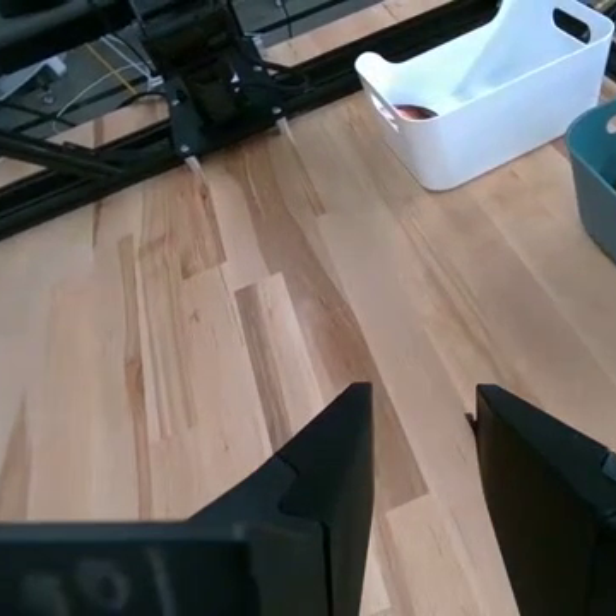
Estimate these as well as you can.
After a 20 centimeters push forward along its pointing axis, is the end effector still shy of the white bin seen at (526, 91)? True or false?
true
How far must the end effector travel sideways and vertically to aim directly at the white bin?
The offset is 10.7 centimeters to the right and 6.2 centimeters up.
